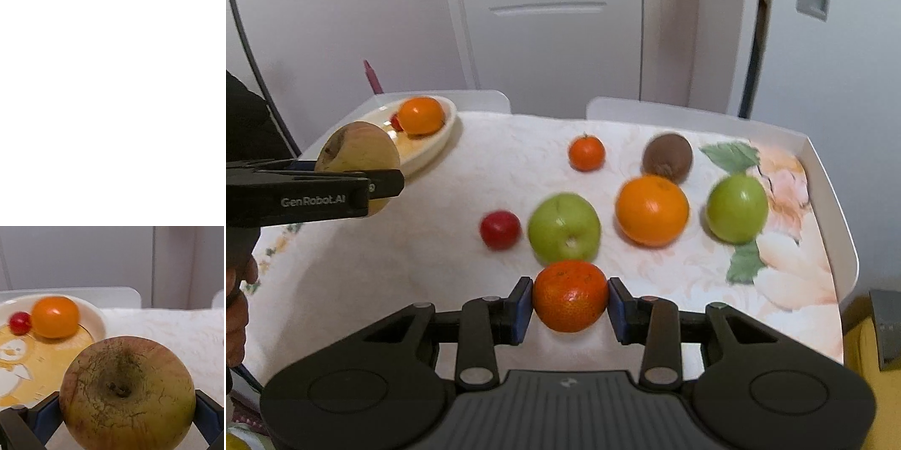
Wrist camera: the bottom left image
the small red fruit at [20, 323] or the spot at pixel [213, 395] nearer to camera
The spot at pixel [213, 395].
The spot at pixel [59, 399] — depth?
12.9 cm.
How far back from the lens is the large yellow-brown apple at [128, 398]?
11.6 cm.
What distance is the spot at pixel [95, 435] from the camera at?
11.3 cm.
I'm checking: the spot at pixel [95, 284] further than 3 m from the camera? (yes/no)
No.
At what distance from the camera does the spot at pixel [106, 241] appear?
116.5 cm.
